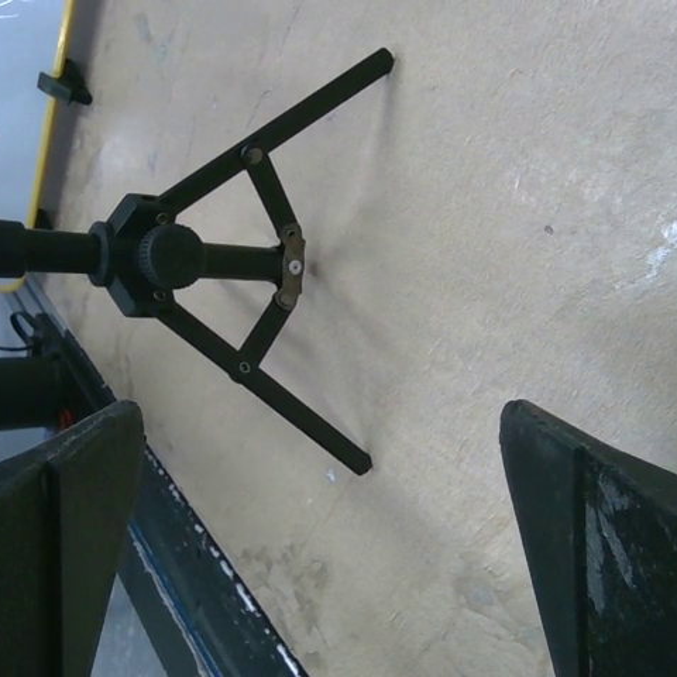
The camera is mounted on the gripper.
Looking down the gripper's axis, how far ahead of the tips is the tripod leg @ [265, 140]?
11.2 cm.
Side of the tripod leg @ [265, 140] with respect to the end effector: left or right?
Left.
